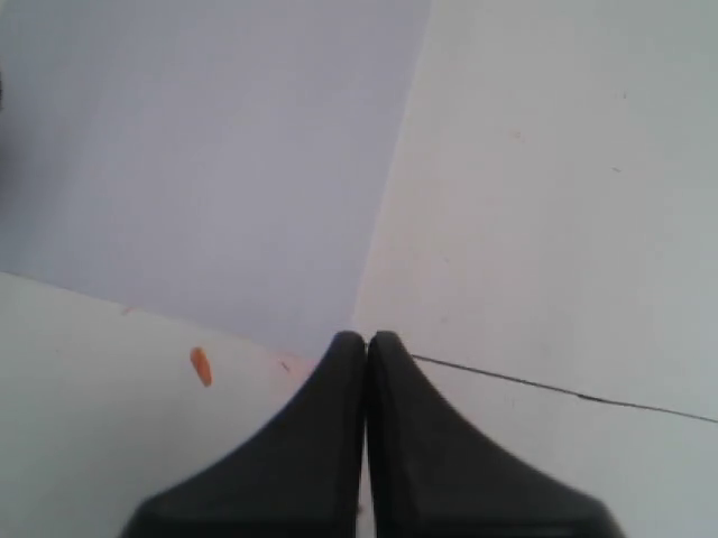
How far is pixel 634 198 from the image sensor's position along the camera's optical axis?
248 mm

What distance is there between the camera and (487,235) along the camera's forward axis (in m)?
0.263

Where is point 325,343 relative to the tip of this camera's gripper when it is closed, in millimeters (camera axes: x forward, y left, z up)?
(154, 17, -15)

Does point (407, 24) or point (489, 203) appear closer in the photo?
point (489, 203)

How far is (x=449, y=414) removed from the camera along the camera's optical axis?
8.2cm

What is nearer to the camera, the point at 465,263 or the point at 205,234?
the point at 465,263

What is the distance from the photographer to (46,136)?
35.3 centimetres

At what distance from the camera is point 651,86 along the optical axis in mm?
257

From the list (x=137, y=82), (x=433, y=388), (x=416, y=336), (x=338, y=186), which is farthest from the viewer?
(x=137, y=82)

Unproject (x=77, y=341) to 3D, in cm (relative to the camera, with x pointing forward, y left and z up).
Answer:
(31.5, 15.8, -5.4)

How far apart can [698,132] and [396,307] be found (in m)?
0.156

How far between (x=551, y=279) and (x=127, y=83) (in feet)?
0.896

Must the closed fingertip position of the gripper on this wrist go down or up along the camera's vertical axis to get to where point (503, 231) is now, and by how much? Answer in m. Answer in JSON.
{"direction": "up", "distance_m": 0.040}

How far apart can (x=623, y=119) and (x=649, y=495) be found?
0.532ft

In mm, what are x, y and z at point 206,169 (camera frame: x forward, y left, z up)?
(315, 86, 43)

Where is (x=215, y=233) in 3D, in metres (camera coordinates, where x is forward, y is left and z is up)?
(0.305, 0.078, 0.006)

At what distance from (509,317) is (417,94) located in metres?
0.123

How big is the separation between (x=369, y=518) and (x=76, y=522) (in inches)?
6.34

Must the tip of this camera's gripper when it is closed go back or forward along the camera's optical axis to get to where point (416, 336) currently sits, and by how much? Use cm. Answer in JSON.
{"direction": "forward", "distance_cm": 14.2}

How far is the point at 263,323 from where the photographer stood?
0.938 ft

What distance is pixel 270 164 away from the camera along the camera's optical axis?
30.4cm

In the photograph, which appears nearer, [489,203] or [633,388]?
[633,388]

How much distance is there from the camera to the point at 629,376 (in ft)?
0.768

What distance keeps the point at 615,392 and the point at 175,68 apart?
11.55 inches

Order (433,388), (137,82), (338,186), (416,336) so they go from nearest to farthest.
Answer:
1. (433,388)
2. (416,336)
3. (338,186)
4. (137,82)

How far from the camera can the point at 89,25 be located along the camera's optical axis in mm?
362

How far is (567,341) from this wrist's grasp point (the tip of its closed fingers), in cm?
15.3
